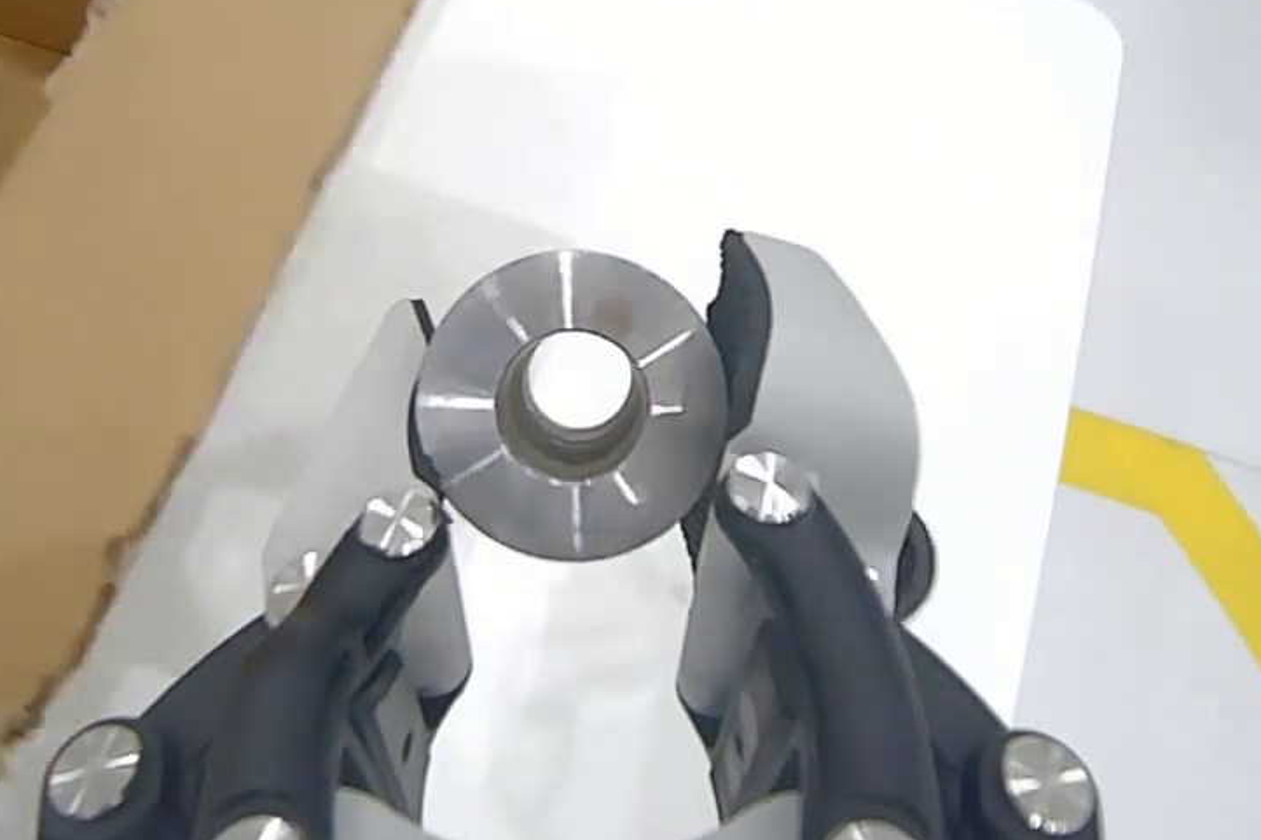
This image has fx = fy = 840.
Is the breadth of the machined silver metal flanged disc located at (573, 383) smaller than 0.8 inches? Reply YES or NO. NO
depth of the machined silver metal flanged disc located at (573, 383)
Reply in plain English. It's about 3.9 inches away.
